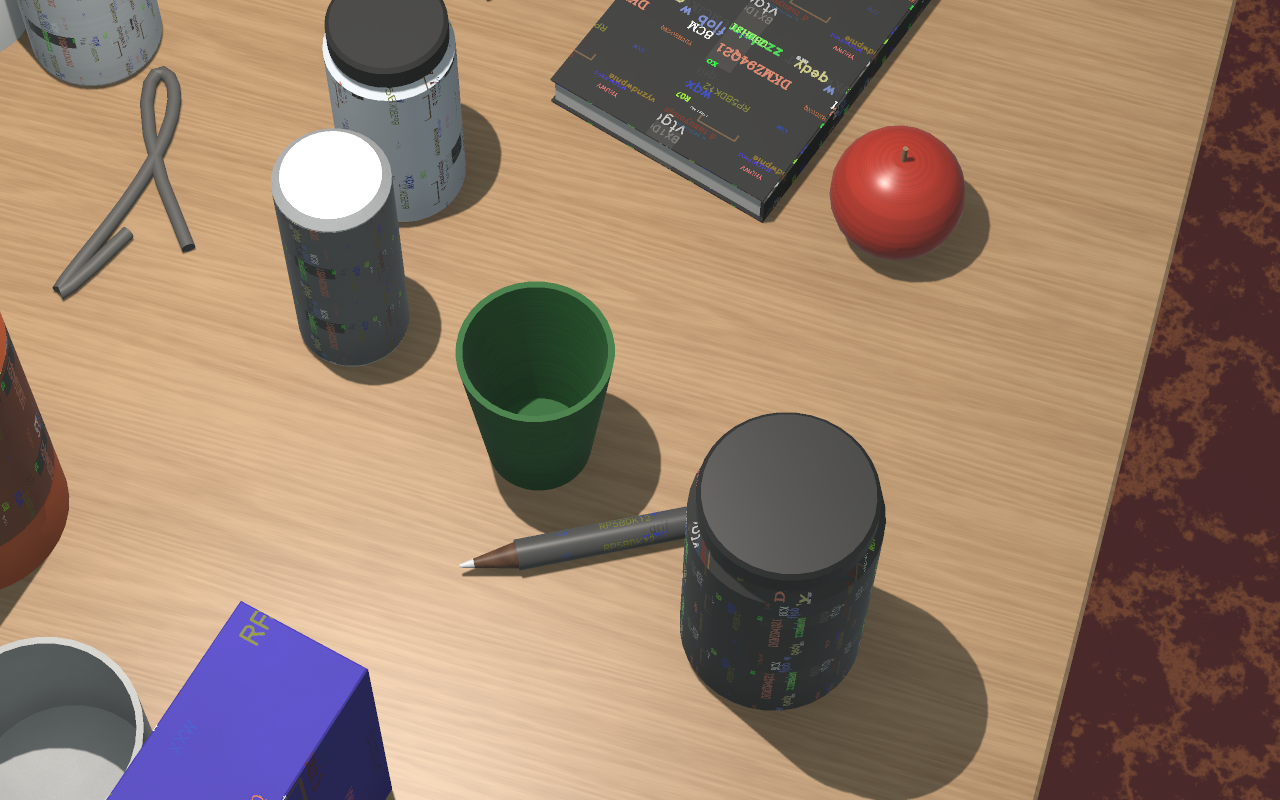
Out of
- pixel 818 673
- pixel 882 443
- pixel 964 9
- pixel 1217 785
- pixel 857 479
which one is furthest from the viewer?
pixel 1217 785

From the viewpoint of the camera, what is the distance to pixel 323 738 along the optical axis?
1101 mm

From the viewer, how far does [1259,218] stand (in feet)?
7.201

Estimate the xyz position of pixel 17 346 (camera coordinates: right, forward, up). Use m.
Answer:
(-0.297, 1.341, 0.025)

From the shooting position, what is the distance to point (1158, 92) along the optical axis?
1414mm

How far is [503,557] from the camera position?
4.204 ft

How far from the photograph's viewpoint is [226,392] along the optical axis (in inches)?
52.41

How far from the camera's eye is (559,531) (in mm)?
1287

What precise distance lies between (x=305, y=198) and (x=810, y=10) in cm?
31.5

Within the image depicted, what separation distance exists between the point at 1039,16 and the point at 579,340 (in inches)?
12.89

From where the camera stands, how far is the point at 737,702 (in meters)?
1.255

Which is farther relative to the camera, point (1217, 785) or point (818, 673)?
point (1217, 785)

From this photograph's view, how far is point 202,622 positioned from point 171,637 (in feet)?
0.050

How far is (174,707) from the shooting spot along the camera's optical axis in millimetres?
1105

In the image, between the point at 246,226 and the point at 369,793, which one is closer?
the point at 369,793

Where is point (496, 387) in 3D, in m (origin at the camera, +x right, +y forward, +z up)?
(-0.066, 1.302, 0.006)

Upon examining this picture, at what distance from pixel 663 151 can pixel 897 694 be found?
29.9 centimetres

